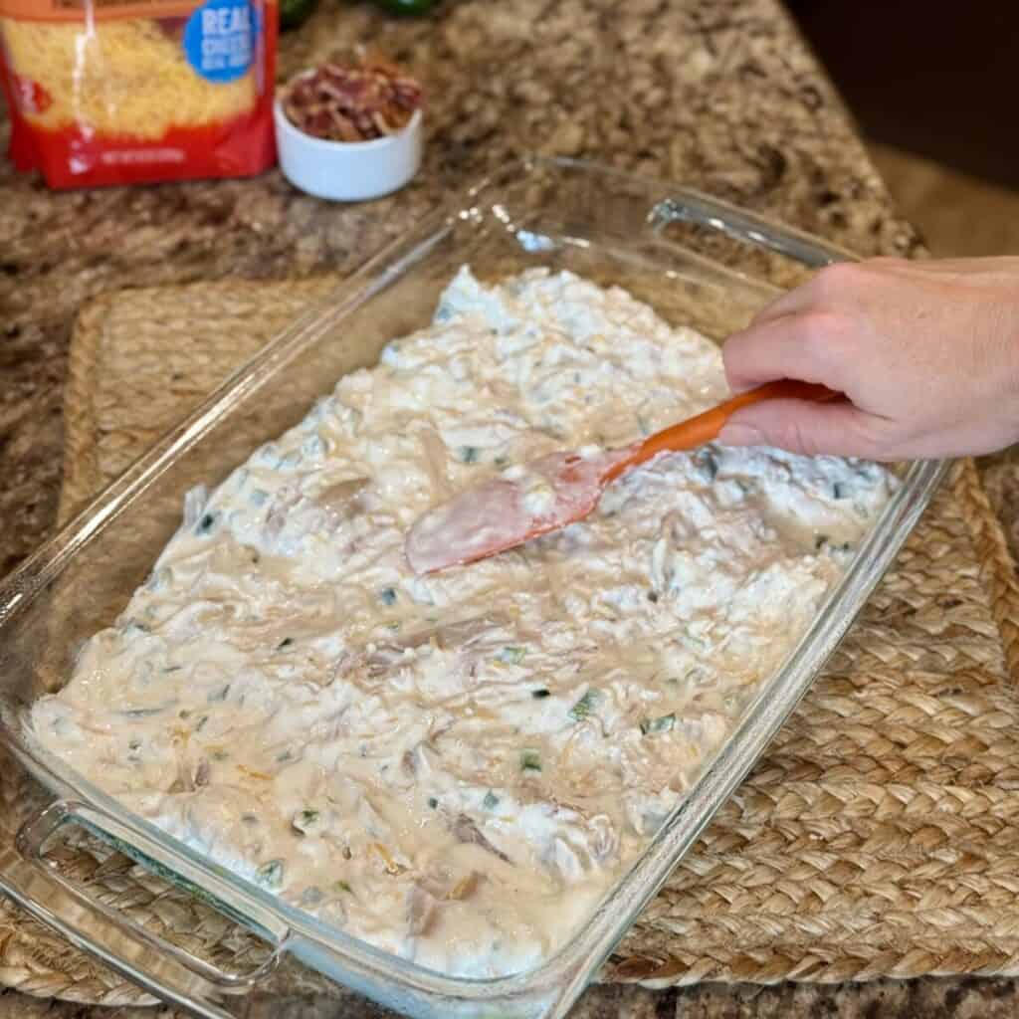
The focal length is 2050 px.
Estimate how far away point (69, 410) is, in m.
0.91
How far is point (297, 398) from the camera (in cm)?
87.3
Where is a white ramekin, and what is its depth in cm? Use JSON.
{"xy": [347, 161], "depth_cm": 102.2}
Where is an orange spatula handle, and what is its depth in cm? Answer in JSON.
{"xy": [718, 418], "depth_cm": 82.4}
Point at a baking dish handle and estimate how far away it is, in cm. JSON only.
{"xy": [746, 229], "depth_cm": 96.3}
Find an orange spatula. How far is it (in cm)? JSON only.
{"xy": [561, 487], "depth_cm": 83.0}
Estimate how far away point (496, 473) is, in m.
0.85
